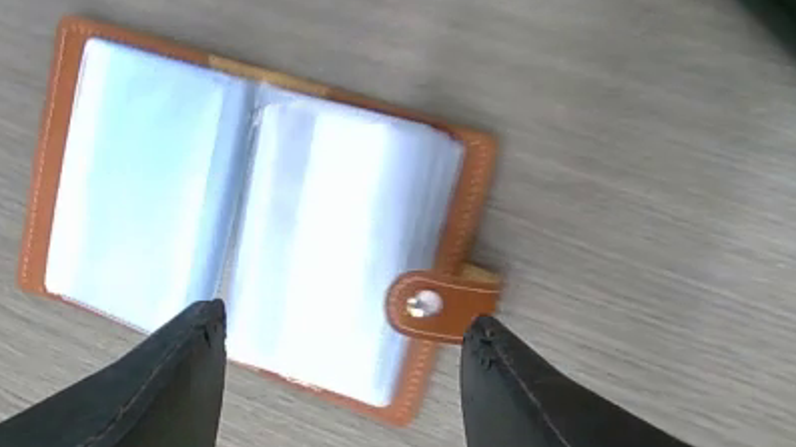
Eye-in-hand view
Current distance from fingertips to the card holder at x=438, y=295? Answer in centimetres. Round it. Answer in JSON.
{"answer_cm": 9}
